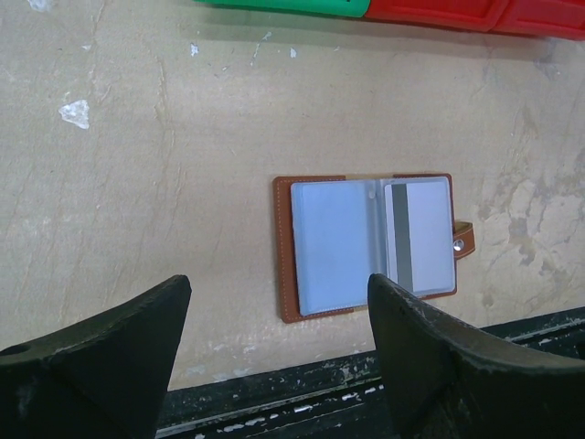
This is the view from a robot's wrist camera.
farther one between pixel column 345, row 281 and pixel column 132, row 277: pixel column 345, row 281
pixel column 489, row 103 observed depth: 32.6 centimetres
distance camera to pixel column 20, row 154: 20.4 centimetres
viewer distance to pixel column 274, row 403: 25.3 centimetres
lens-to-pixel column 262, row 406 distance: 24.9 centimetres
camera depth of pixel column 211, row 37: 24.2 centimetres
